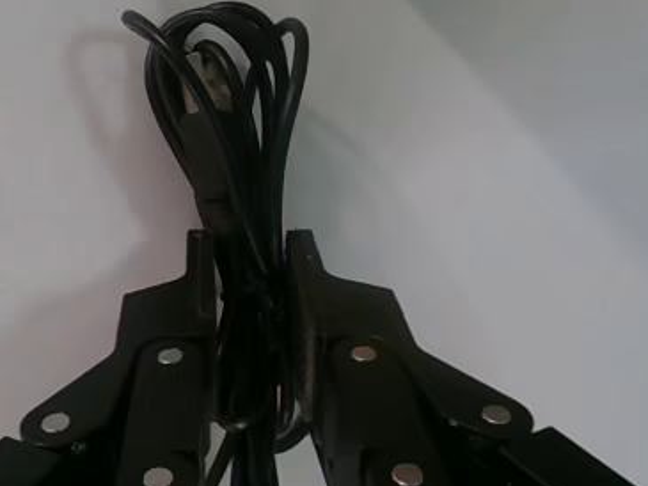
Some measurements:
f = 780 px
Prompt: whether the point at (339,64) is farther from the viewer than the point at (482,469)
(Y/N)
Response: Y

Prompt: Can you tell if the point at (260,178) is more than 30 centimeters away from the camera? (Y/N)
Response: N

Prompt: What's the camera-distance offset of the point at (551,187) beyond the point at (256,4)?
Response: 6.1 centimeters

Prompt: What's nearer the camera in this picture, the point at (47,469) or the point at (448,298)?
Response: the point at (47,469)

